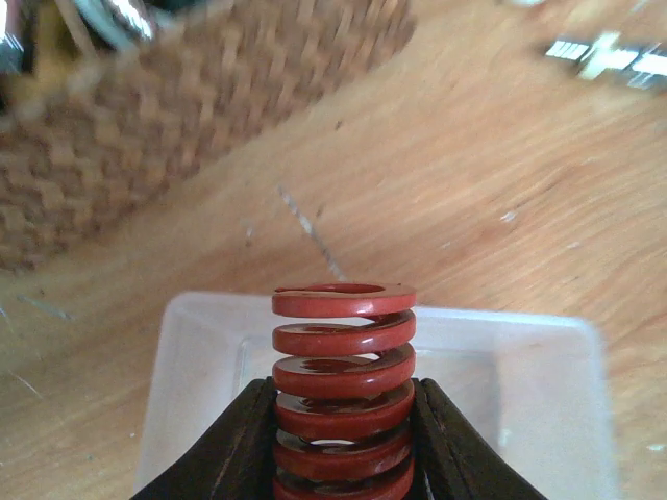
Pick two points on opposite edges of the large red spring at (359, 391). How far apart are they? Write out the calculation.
Real size ≈ 2.6 cm
Edge pixels: (280, 391), (413, 391)
Size in pixels = 413 - 280 = 133 px
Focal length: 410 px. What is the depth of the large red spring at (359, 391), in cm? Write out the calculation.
Depth = focal length * real size / size in pixels = 410 * 2.6 / 133 = 8.0 cm
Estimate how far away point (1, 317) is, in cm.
21.1
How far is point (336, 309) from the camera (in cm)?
7.3
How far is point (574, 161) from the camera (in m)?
0.227
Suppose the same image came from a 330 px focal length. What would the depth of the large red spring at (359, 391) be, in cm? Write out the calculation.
Depth = focal length * real size / size in pixels = 330 * 2.6 / 133 = 6.5 cm
